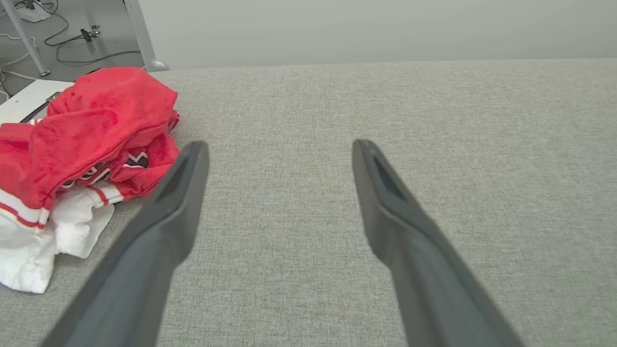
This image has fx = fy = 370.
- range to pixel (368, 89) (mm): 390
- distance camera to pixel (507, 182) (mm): 291
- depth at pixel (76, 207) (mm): 241
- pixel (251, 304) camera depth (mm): 229
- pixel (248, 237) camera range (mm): 259
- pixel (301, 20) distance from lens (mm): 625
